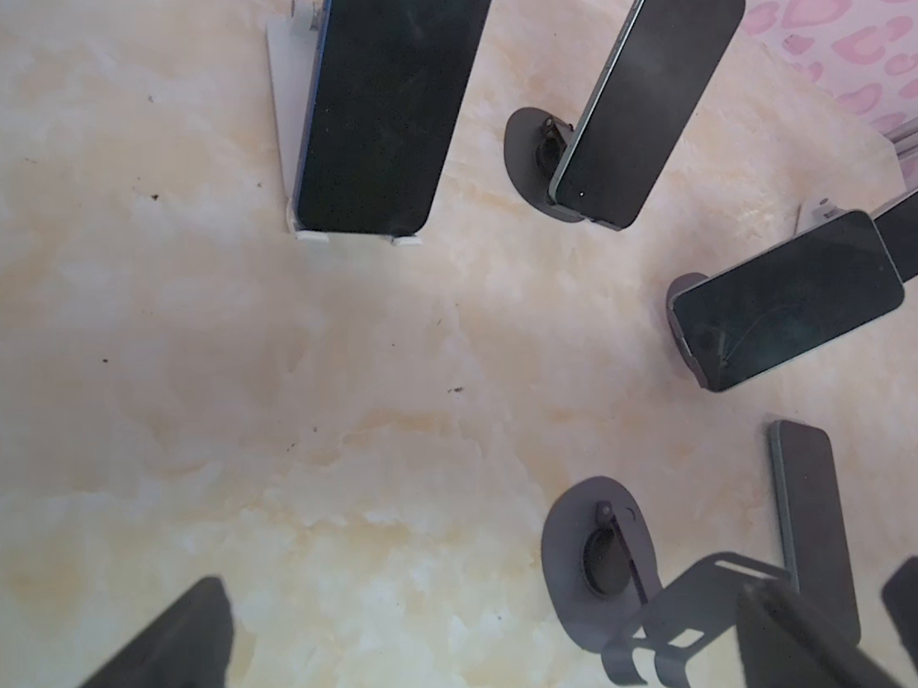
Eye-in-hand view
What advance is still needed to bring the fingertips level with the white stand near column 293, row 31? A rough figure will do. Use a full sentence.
The along-axis distance from the fingertips to the white stand near column 293, row 31 works out to 277 mm.
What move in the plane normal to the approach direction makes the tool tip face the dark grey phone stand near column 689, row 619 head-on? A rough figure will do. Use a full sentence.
To aim the arm at the dark grey phone stand near column 689, row 619, jog it 99 mm to the right and 158 mm down.
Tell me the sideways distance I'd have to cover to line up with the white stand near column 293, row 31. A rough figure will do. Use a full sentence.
To line the gripper up with the white stand near column 293, row 31, it needs to move 102 mm to the left.
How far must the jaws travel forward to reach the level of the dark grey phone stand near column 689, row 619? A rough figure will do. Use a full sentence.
The gripper's remaining advance to be level with the dark grey phone stand near column 689, row 619 is 107 mm.
